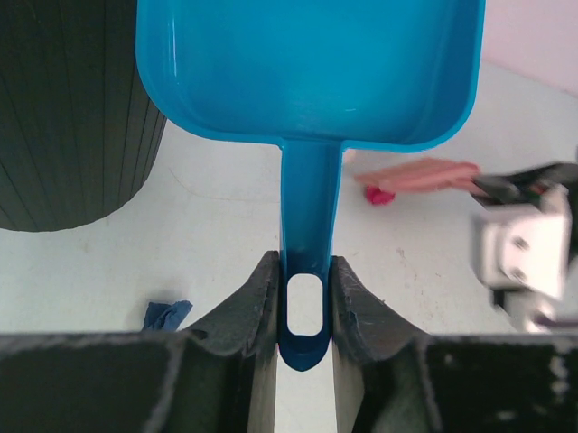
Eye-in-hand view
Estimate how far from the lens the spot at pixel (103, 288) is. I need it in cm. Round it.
33 cm
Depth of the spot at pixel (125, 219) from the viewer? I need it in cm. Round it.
36 cm
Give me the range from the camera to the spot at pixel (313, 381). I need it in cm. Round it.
36 cm
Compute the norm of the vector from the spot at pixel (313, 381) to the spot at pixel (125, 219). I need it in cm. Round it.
23 cm
